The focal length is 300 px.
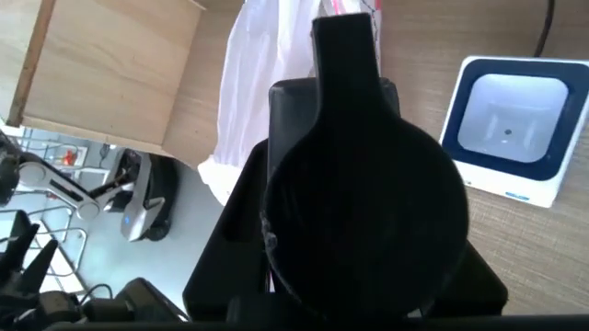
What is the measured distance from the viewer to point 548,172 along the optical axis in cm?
22.9

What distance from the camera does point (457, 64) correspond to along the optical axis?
0.954 ft

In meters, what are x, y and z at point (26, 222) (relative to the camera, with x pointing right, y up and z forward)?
(-2.110, -0.469, 2.352)

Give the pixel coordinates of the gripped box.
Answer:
(286, 109)

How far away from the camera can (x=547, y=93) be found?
23.9cm

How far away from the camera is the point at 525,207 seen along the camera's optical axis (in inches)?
9.24

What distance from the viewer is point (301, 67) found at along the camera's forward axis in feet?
1.41

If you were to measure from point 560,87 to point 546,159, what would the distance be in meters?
0.06

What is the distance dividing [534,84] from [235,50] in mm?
337

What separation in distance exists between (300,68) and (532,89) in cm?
27.3

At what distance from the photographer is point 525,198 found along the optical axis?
0.772 feet

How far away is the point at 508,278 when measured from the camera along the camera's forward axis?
0.755 ft

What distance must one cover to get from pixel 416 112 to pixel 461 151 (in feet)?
0.20

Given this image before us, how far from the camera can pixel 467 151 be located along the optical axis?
0.26 metres

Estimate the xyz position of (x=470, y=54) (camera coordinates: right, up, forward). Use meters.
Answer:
(0.168, 0.104, 0.285)
